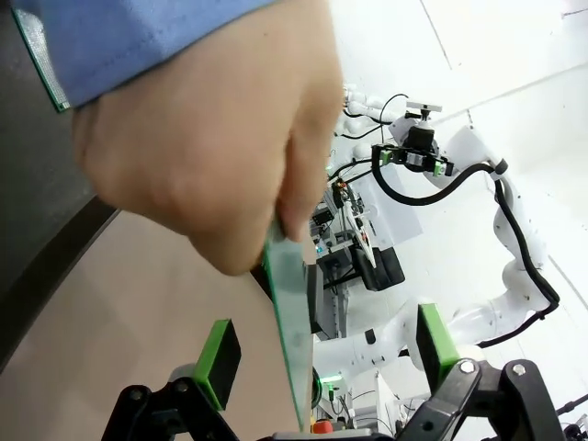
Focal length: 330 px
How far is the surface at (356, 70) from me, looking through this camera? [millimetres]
The depth is 3641 millimetres.
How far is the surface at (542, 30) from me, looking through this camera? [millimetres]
The depth is 2903 millimetres.
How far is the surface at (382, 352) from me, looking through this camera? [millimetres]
The depth is 827 millimetres.
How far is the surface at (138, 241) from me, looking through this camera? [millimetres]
The depth is 327 millimetres.
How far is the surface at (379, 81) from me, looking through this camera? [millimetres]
The depth is 3692 millimetres.
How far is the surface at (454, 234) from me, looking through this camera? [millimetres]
The depth is 3888 millimetres.
